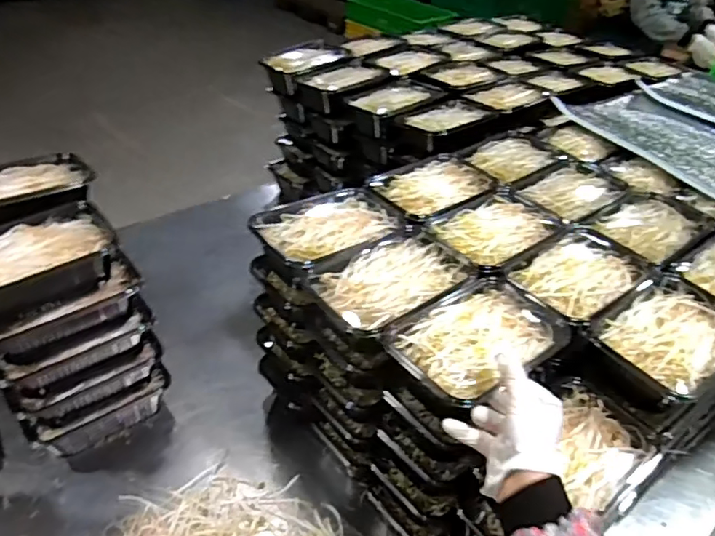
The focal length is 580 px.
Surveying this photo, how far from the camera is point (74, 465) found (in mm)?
803

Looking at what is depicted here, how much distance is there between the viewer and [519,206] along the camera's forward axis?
801 millimetres

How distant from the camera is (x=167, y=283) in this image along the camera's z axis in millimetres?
1108

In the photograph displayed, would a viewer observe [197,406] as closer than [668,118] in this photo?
Yes

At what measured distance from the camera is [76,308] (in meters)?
0.695

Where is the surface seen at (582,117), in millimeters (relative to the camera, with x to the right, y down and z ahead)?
(430, -287, 1071)

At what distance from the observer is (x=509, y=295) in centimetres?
63.8

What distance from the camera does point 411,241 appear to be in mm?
712

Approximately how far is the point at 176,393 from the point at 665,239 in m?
0.744

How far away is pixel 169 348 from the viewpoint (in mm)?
965

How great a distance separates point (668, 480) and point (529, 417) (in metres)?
0.519

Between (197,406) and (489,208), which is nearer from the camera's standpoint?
(489,208)

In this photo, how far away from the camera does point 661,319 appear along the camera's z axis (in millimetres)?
613

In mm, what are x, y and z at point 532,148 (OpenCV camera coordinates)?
(297, -202, 956)

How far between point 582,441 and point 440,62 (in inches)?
36.59

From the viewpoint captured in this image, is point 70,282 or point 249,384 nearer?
point 70,282

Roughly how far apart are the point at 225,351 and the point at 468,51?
3.037 feet

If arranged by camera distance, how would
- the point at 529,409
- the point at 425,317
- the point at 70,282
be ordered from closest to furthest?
the point at 529,409 → the point at 425,317 → the point at 70,282

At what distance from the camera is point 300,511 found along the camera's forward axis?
0.750m

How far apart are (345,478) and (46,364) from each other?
1.322 ft

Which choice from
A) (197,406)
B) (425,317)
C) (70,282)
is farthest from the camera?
(197,406)

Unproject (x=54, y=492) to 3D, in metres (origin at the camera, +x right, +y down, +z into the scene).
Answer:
(-0.388, 0.290, 0.771)

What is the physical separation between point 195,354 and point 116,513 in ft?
0.910
